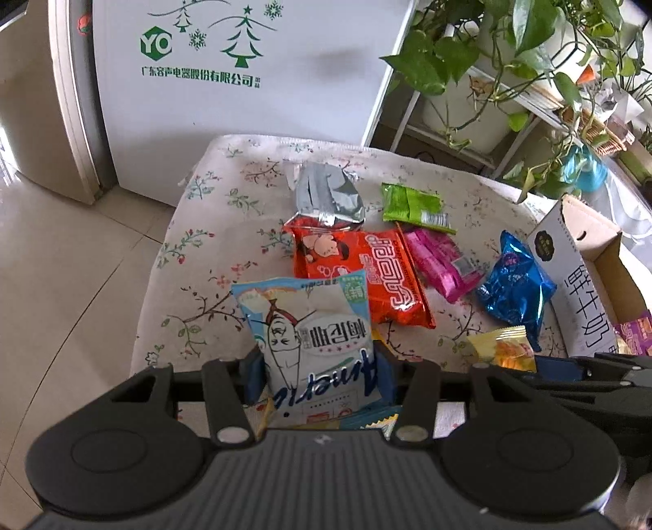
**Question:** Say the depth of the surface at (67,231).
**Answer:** 52.1 centimeters

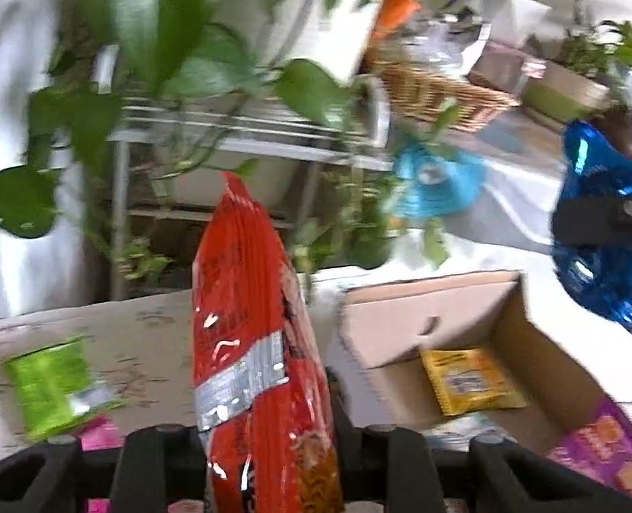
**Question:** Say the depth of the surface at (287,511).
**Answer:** 8.0 centimeters

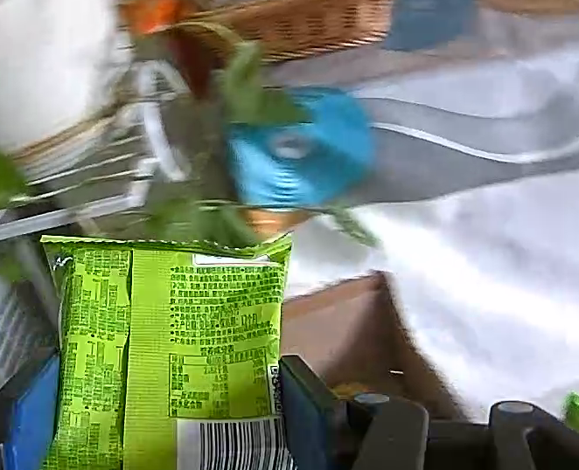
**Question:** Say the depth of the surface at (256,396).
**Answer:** 13.5 centimeters

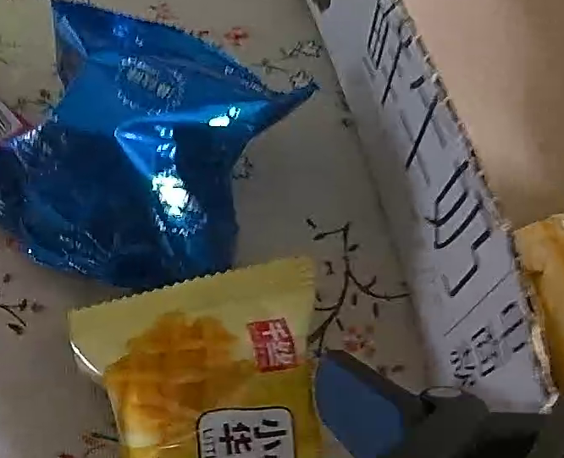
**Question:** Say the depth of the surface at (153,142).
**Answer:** 16.3 centimeters

